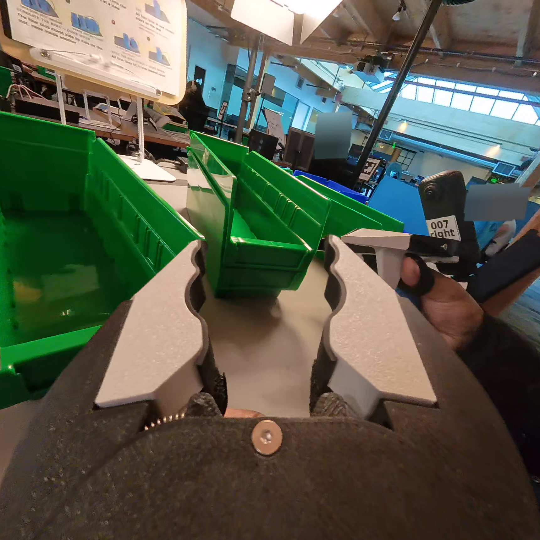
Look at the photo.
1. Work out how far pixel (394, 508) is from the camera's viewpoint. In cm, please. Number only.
4.2
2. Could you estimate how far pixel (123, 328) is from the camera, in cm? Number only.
7.9
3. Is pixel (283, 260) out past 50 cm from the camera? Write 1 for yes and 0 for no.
0
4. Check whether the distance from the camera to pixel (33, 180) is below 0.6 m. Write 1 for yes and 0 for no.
1
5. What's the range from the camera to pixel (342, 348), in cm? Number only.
7.3
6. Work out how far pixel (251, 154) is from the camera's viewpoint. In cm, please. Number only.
42.8
